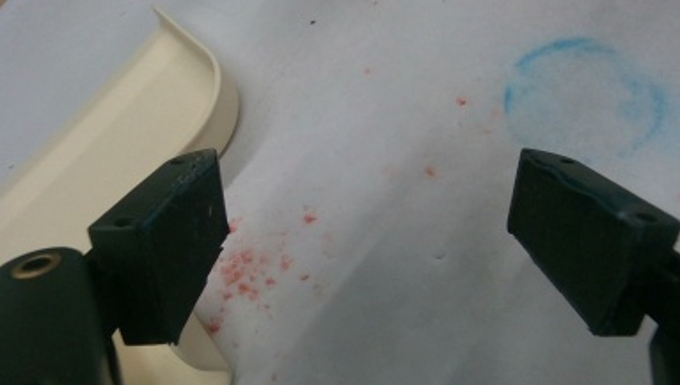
[request] Estimate depth: the point at (586, 160).
[reply] about 11.6 cm
[request] distance the point at (537, 91) and the point at (602, 23)
[reply] about 3.4 cm
[request] Depth estimate for the point at (600, 41), please.
[reply] about 12.9 cm
[request] Which lies at the greater depth: the point at (268, 194) or the point at (537, 91)?
[reply] the point at (268, 194)
[request] What's the depth to the point at (602, 23)?
[reply] about 13.1 cm
